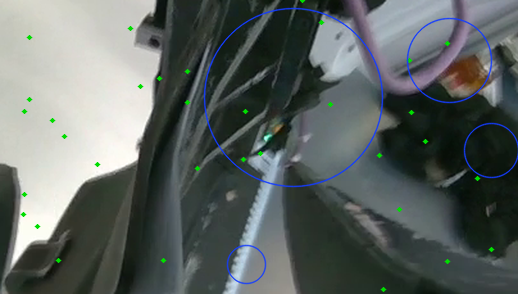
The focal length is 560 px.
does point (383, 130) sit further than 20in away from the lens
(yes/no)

yes

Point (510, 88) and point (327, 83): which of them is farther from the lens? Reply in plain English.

Between point (327, 83) and point (510, 88), the one that lies farther from the camera is point (510, 88).

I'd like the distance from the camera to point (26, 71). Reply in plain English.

Along the camera's viewing axis, point (26, 71) is 20.9in out.

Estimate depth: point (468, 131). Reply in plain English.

In this image, the depth of point (468, 131) is roughly 37.5in.

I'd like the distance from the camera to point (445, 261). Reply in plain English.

The camera's distance to point (445, 261) comes out to 3.5in.

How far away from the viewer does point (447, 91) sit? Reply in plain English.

The range from the camera to point (447, 91) is 38.8in.

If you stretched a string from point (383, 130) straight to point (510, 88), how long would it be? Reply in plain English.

Measured point to point, point (383, 130) and point (510, 88) are 28.2in apart.

